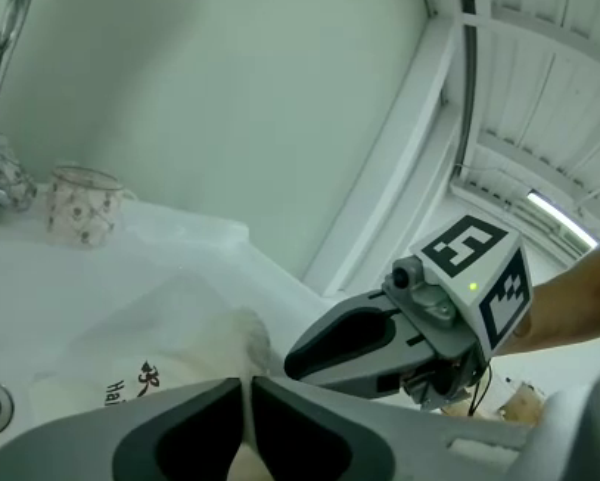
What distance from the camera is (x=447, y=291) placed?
15.8cm

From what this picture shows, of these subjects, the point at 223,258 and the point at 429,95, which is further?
the point at 429,95

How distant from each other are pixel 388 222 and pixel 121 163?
7.139 ft

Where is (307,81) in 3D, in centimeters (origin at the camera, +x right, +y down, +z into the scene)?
(4.4, -52.2, 67.2)

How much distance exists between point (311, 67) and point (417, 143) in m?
0.964

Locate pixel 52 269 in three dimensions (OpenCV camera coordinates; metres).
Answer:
(-0.275, 0.026, 0.153)

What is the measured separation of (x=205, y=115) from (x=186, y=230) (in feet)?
0.970

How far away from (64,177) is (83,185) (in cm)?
2.4

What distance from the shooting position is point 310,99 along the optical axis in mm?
720

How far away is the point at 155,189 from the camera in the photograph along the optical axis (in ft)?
1.481

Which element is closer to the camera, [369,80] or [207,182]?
[207,182]

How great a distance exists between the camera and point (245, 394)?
0.293 ft

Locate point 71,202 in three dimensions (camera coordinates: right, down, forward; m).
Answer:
(-0.230, -0.047, 0.154)

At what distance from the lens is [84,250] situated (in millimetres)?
184

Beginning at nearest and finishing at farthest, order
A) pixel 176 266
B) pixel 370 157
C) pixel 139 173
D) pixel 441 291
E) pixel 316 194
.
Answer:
1. pixel 441 291
2. pixel 176 266
3. pixel 139 173
4. pixel 316 194
5. pixel 370 157

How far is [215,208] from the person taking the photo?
62.6cm

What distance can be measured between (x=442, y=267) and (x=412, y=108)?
140.3 cm

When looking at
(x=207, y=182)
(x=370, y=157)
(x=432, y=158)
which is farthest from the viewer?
(x=432, y=158)

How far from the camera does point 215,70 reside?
1.428ft

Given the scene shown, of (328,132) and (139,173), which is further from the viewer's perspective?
(328,132)

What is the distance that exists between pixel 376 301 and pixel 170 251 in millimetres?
328

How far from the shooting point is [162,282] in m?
0.287

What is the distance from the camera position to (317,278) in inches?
52.90
